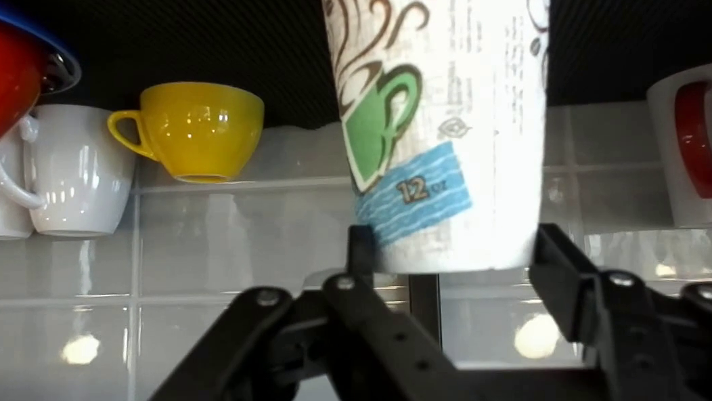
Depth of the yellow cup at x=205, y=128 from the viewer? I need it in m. 0.358m
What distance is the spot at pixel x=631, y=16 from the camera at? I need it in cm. 26.6cm
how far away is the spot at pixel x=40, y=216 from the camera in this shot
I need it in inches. 15.6in
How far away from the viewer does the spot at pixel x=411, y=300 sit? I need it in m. 0.412m
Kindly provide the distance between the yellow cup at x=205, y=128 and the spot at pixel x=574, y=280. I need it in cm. 29.1cm
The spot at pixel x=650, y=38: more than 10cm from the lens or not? Yes
